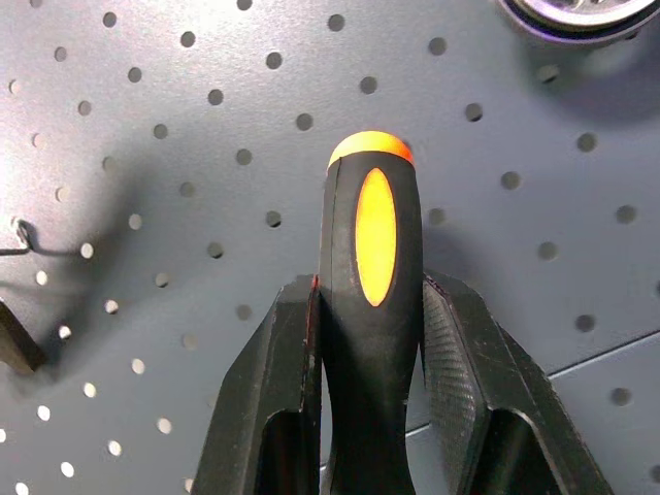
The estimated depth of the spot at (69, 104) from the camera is seventeen centimetres.
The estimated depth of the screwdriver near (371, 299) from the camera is eight centimetres.
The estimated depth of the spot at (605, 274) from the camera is thirteen centimetres.
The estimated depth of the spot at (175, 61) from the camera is sixteen centimetres.
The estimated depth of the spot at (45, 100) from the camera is eighteen centimetres.
